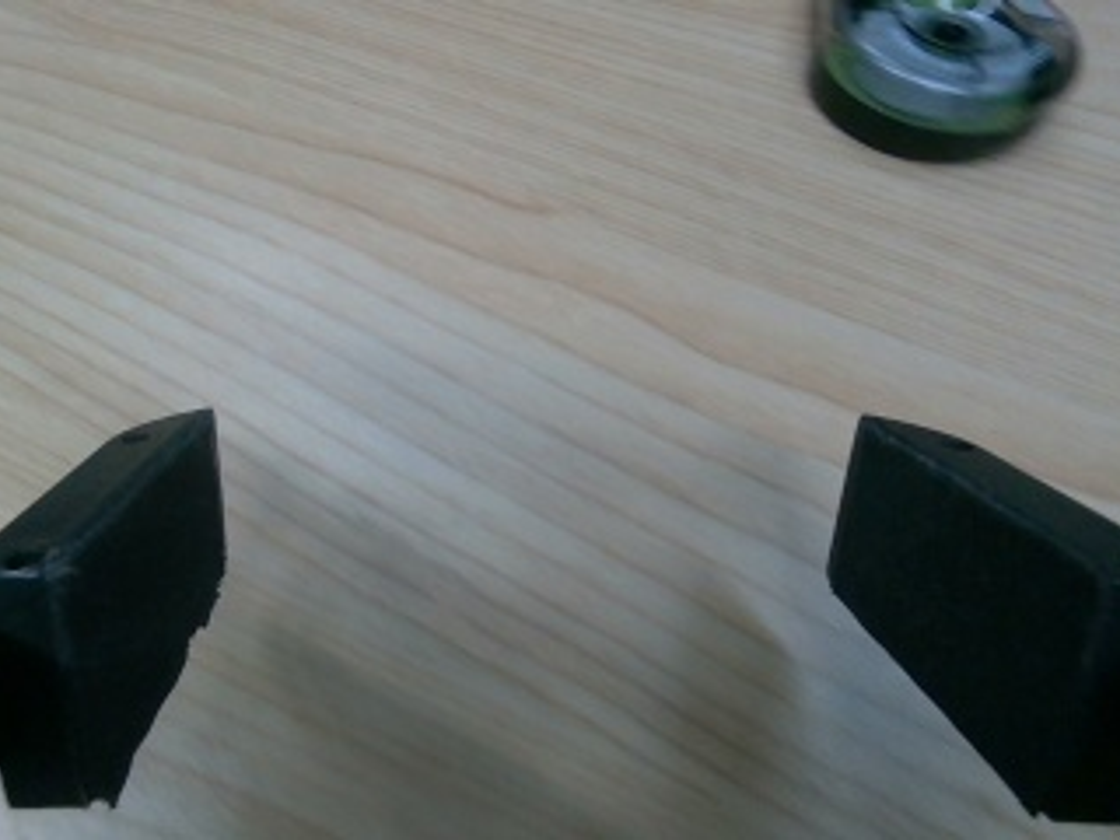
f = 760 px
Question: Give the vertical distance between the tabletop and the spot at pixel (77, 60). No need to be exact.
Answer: 0 mm.

